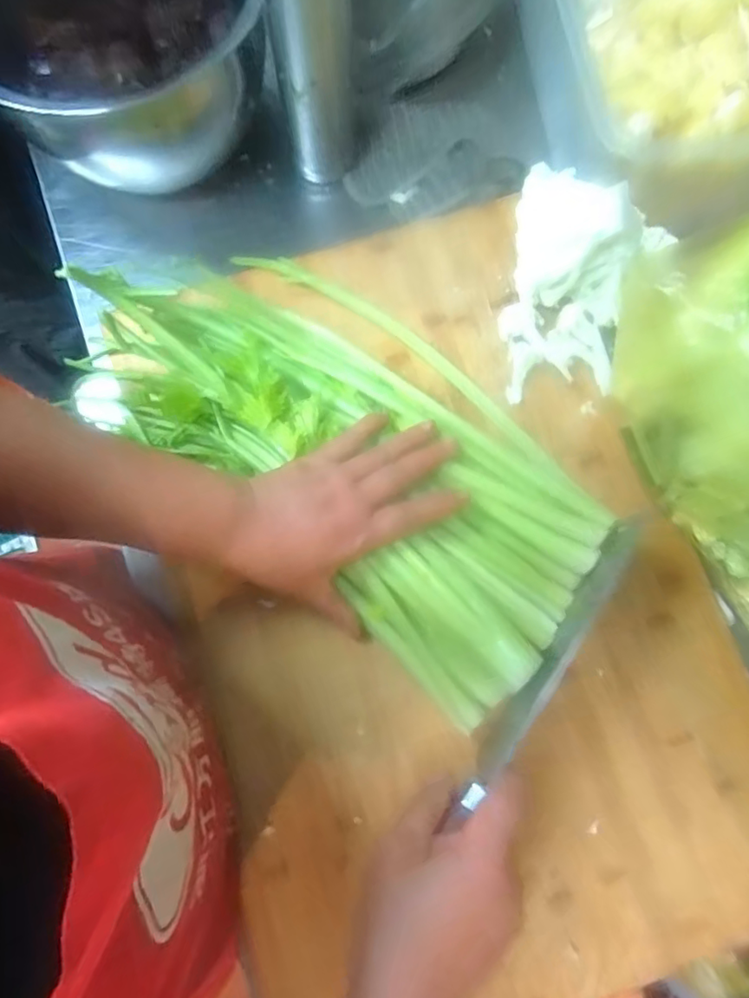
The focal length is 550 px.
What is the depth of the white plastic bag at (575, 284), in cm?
42.8
